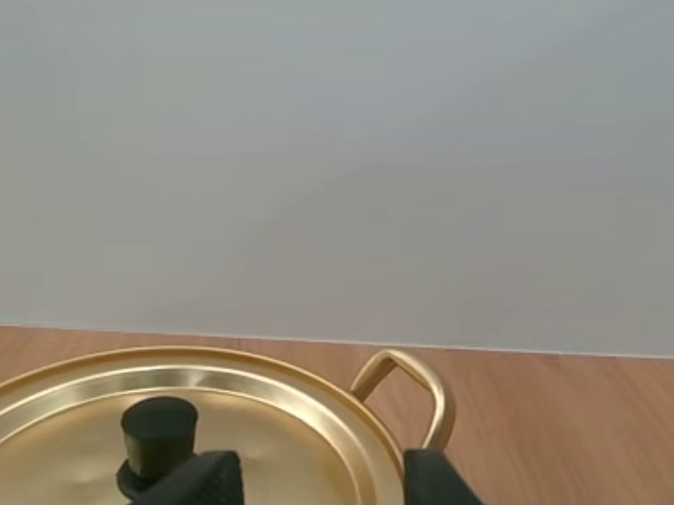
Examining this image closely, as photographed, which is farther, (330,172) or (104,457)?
(330,172)

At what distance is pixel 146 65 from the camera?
376 millimetres

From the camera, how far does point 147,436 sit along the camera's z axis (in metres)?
0.201

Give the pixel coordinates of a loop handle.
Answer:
(409, 382)

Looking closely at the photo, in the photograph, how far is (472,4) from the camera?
36.7cm

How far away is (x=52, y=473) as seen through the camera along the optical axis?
219 millimetres

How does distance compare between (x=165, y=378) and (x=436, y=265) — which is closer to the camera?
(x=165, y=378)

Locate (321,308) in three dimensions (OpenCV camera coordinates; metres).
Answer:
(-0.009, 0.036, 0.442)

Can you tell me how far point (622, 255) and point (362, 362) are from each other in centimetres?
17.9

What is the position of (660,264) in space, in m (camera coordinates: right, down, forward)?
(0.210, 0.007, 0.436)

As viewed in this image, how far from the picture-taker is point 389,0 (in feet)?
1.199

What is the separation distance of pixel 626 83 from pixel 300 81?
0.597ft

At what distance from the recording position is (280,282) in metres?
0.434

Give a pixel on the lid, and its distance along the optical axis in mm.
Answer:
(49, 493), 212 mm

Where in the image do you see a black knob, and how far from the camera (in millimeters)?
[158,439], 202 millimeters

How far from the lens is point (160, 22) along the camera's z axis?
1.205 feet

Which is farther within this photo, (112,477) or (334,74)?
(334,74)

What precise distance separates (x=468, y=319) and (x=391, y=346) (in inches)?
2.10

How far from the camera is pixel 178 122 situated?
0.390 m

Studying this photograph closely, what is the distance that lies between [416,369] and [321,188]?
167 millimetres
